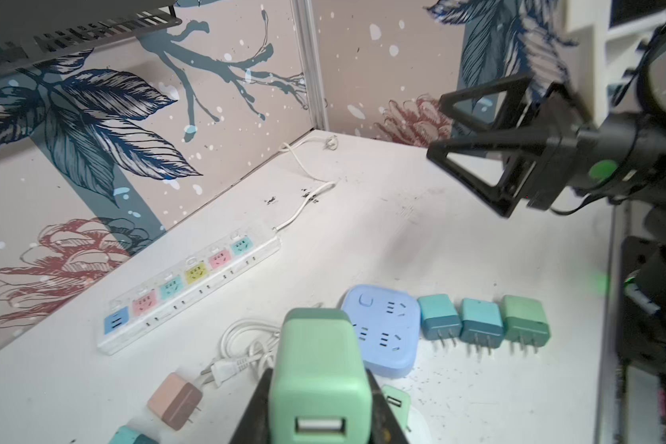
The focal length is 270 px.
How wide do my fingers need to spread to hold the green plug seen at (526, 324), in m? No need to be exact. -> I'd estimate 0.05 m.
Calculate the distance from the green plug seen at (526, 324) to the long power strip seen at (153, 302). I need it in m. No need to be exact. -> roughly 0.50 m
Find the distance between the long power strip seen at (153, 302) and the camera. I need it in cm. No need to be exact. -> 42 cm from the camera.
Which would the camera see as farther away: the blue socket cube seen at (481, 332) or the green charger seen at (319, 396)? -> I think the blue socket cube.
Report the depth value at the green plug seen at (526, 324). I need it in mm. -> Estimated at 302 mm.
